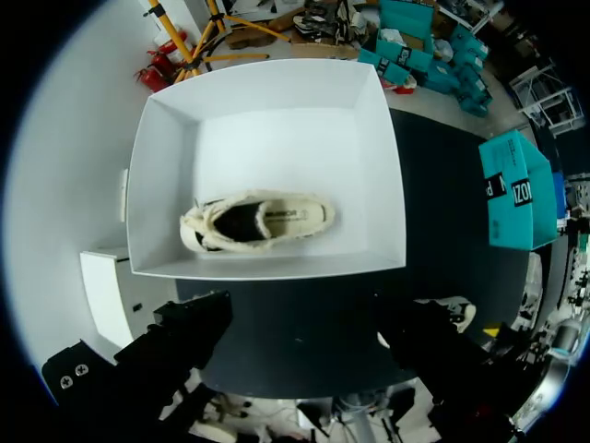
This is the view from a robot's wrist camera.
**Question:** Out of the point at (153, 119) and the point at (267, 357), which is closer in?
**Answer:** The point at (153, 119).

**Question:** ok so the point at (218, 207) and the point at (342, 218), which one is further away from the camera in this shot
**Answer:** The point at (342, 218).

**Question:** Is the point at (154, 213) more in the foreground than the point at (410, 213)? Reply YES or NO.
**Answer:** YES.

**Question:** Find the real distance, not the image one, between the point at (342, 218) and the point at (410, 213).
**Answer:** 14.6 cm.

